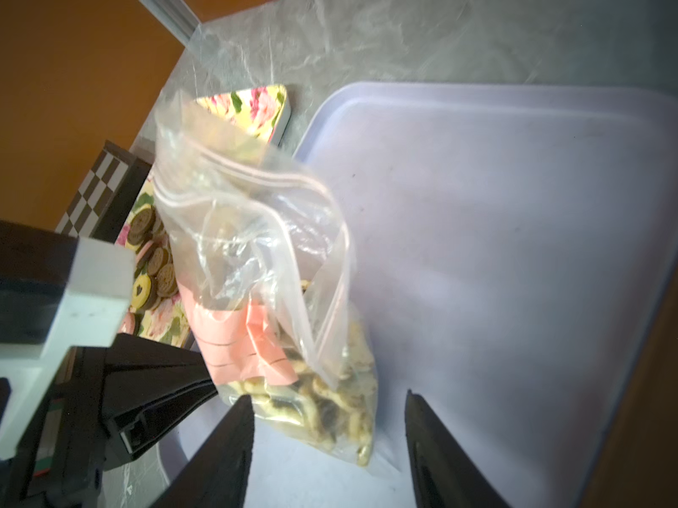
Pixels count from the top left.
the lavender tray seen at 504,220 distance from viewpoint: 15 centimetres.
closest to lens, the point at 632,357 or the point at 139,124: The point at 632,357.
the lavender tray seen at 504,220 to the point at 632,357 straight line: 7 centimetres.
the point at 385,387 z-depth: 16 centimetres.
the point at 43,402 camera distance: 13 centimetres.
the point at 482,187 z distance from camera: 16 centimetres.
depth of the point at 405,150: 20 centimetres.
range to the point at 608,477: 11 centimetres.
